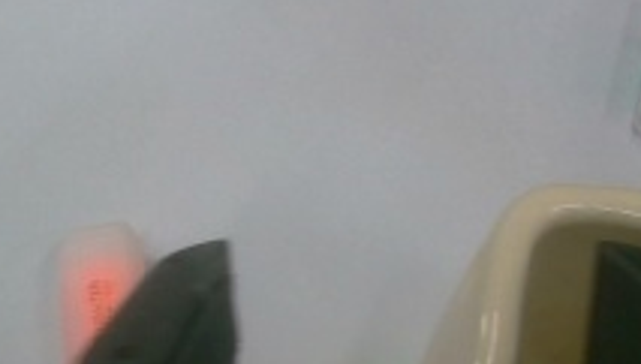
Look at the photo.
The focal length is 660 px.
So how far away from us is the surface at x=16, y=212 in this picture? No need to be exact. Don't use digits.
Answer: twenty-two centimetres
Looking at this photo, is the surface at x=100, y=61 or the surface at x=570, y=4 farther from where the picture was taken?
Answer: the surface at x=570, y=4
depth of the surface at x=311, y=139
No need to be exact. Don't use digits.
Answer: twenty-five centimetres
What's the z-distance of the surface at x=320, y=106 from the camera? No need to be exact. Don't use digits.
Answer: twenty-six centimetres
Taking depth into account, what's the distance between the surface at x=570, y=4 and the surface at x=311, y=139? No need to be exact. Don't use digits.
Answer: sixteen centimetres
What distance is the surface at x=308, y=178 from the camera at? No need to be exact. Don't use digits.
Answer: twenty-four centimetres
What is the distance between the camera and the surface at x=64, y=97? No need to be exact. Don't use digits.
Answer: twenty-five centimetres
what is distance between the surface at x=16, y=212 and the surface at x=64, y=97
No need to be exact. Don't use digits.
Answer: five centimetres
